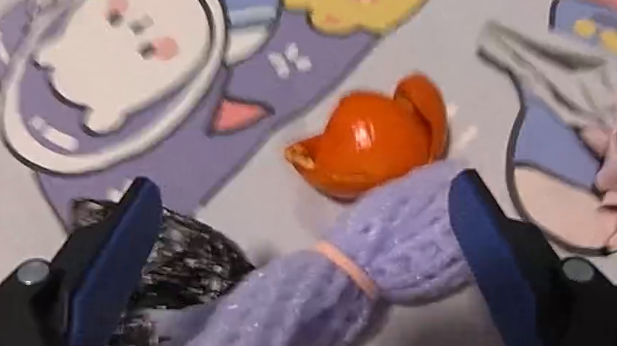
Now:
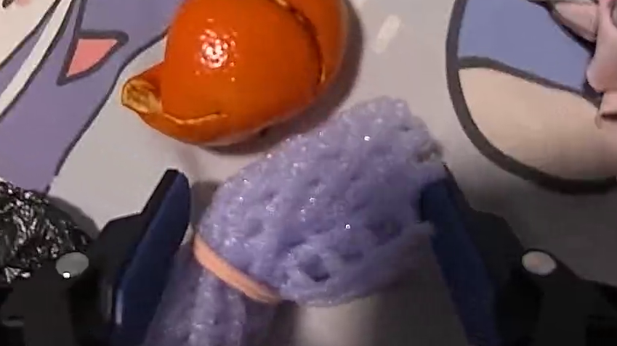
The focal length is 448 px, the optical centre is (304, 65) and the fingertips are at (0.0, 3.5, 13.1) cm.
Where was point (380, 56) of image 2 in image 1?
[461, 152]
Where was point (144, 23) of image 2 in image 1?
[288, 101]
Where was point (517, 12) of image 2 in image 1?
[556, 132]
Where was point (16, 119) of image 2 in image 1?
[161, 155]
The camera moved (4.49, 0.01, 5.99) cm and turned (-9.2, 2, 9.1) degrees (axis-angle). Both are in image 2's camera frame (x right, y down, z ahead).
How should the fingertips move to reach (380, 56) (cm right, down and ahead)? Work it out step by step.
In image 1: (461, 152)
Lens distortion: too large to triangulate
Depth ≈ 13.8 cm
Right of the camera = (x − centre x) × depth / focal length = (380 − 304) × 13.8 / 448 = 2.3 cm
Down from the camera = (y − centre y) × depth / focal length = (56 − 65) × 13.8 / 448 = -0.3 cm
From the fingertips = (right, down, depth) − fingertips = (2.3, -0.3, 13.8) − (0.0, 3.5, 13.1) = (2.3, -3.8, 0.7) cm
If I closed now, would that point be between the fingertips? no
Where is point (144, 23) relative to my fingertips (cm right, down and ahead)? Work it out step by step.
In image 1: (288, 101)
Lens distortion: small
Corrected for the turn = (288, 101) rotated by (9.2, -2, -9.1) degrees = (273, 33)
Disparity in x = 273 − 144 = 129 px
Pixels from centre = 273 − 304 = -31 px
Depth = (focal length × move right − pixels from centre × move ahead) / disparity = (448 × 4.49 − (-31) × 5.99) / 129 = (2011.52 − (-185.69)) / 129 = 2197.21 / 129 = 17.0 cm
Right of the camera ≈ -6.4 cm
Down from the camera ≈ -1.7 cm
From the fingertips = (right, down, depth) − fingertips = (-6.4, -1.7, 17.0) − (0.0, 3.5, 13.1) = (-6.4, -5.2, 3.9) cm
If I closed now, would that point be between the fingertips? no
